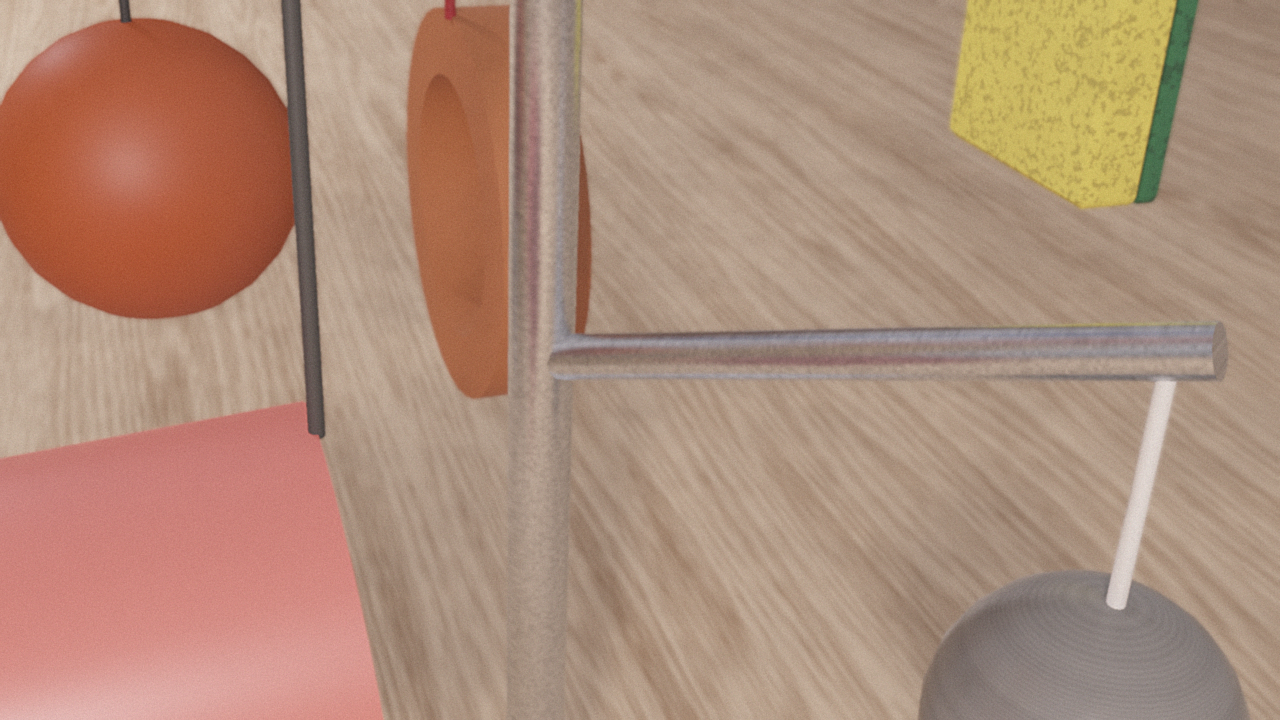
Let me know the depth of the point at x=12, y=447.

71.0 cm.

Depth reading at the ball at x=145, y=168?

29.5 cm.

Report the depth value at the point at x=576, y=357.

33.8 cm.

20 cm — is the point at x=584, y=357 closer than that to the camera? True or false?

False.

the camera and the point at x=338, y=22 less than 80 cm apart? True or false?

False.

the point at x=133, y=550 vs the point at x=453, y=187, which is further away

The point at x=453, y=187.

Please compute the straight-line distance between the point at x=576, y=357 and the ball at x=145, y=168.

10.3 cm.

